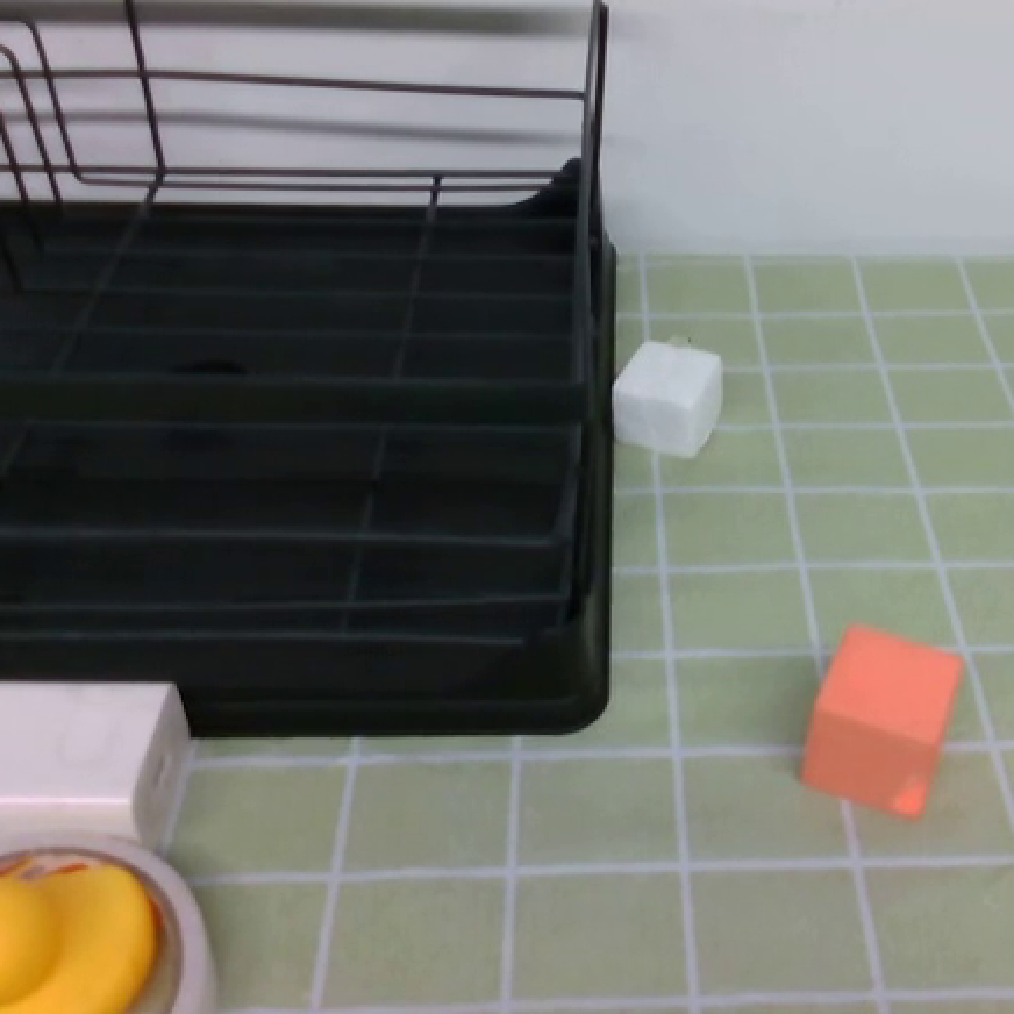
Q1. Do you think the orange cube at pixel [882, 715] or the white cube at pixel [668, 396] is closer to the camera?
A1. Should be the orange cube.

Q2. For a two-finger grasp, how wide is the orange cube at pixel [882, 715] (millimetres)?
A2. Best guess: 35 millimetres.

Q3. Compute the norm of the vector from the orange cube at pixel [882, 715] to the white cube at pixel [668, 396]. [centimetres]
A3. Somewhere around 17.1 centimetres.

